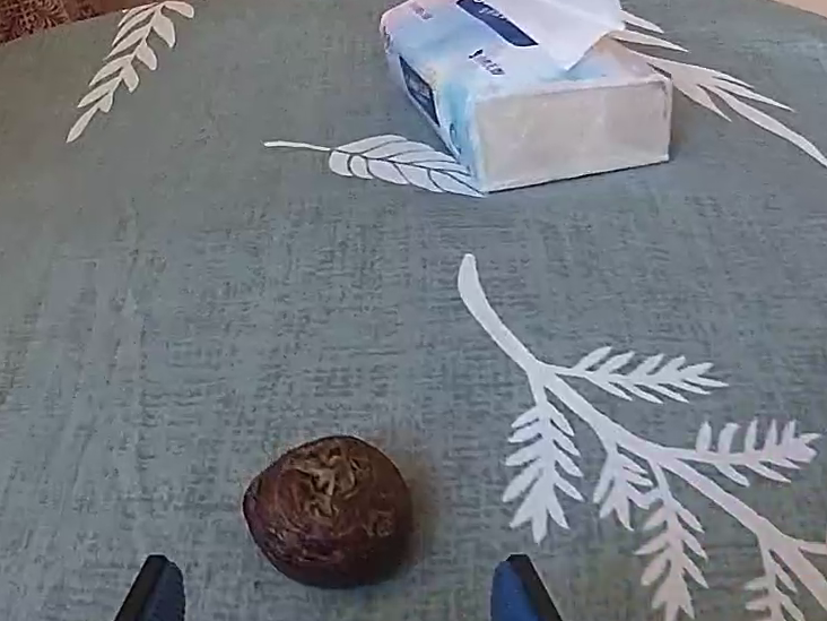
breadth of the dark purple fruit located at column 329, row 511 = 4 centimetres
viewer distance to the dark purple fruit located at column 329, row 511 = 16 centimetres
